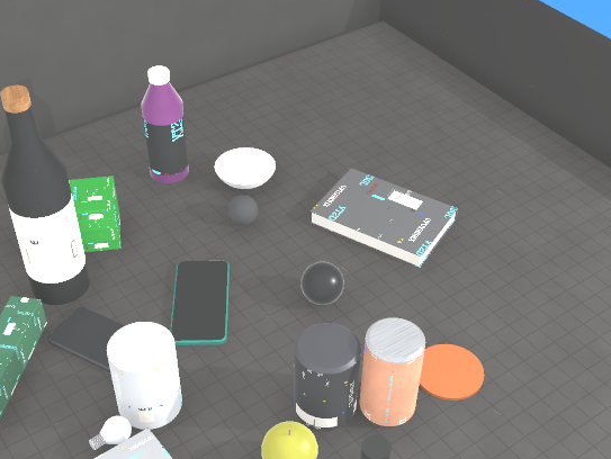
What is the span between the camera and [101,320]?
1.140 m

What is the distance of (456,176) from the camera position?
1390 millimetres

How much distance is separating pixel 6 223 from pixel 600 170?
0.906m

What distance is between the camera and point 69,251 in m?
1.126

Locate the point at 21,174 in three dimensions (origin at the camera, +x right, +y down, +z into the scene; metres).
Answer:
(-0.328, -0.063, 1.040)

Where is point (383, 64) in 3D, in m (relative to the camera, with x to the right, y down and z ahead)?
(0.141, -0.299, 1.633)

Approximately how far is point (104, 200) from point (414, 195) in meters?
0.446

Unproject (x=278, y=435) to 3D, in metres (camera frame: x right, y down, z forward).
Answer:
(-0.029, 0.222, 0.954)

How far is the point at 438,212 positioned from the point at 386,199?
0.078 m

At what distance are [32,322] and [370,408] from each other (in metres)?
0.428

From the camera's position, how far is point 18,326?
108.2cm

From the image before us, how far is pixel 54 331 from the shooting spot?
3.690ft

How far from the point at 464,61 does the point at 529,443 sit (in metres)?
0.802

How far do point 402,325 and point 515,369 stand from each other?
0.661 ft

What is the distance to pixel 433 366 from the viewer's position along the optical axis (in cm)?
109.7

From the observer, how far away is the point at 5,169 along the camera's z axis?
1.055 meters

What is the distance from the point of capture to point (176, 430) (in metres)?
1.024

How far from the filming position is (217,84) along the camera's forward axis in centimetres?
157.3
